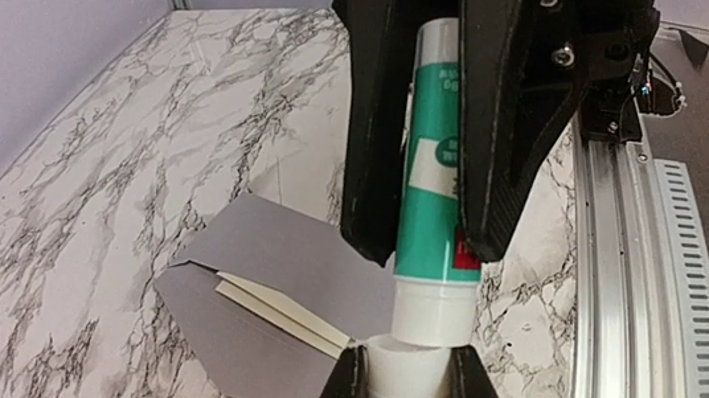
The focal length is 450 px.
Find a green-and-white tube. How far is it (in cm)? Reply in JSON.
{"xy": [437, 271], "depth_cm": 8.8}
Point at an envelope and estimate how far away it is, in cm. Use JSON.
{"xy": [262, 242], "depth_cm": 36.6}
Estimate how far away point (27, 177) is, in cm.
43.9
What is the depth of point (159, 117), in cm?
51.1
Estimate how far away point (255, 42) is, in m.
0.626
